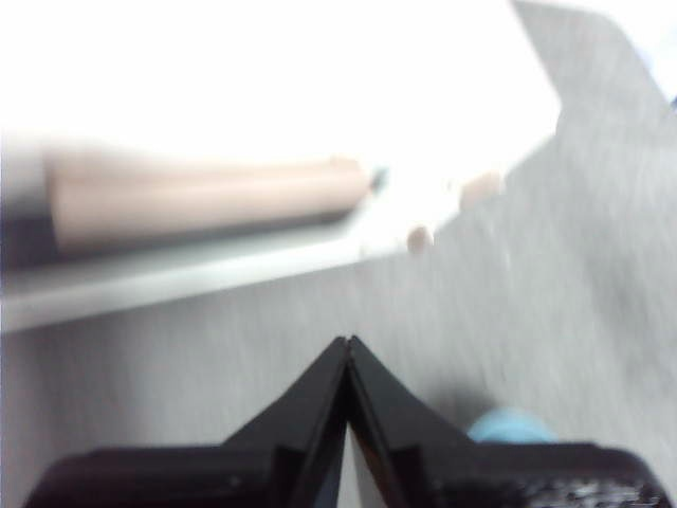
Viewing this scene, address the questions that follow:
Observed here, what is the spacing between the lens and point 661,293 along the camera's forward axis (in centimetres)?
60.8

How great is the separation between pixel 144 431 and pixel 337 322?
0.545 ft

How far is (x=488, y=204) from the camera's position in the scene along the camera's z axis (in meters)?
0.543

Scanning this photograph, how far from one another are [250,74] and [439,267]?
12.30 inches

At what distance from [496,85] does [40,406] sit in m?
0.341

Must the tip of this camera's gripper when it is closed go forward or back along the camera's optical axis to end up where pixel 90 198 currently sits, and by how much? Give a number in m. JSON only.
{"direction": "forward", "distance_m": 0.057}

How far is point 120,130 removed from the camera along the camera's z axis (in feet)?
0.604

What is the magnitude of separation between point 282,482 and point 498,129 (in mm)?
257

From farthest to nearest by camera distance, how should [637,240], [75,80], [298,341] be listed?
[637,240]
[298,341]
[75,80]

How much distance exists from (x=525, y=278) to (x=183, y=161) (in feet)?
1.375

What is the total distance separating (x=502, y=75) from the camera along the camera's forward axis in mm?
285

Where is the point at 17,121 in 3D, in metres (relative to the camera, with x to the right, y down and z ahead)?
(-0.114, -0.046, 0.167)

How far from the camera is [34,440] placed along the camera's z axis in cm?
29.5

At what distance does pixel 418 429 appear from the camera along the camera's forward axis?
0.082 m

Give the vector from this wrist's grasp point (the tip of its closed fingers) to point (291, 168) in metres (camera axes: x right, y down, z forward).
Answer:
(-0.026, -0.069, 0.098)

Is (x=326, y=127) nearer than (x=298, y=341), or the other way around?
(x=326, y=127)

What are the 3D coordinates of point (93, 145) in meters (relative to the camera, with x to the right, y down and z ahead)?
(-0.096, -0.041, 0.183)

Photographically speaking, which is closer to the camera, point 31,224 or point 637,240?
point 31,224

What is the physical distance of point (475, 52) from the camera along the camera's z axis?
11.19 inches

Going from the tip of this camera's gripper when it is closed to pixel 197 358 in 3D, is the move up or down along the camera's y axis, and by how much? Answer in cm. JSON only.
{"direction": "down", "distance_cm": 4.6}

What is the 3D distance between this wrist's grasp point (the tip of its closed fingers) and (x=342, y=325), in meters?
0.289

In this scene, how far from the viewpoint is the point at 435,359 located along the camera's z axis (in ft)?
1.428

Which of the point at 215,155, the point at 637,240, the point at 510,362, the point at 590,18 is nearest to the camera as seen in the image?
the point at 215,155

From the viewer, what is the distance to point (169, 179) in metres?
0.196

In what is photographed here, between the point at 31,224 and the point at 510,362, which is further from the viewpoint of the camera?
the point at 510,362

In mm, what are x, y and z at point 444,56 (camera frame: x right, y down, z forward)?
(55, -112, 272)

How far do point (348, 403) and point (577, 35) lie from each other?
2.847 ft
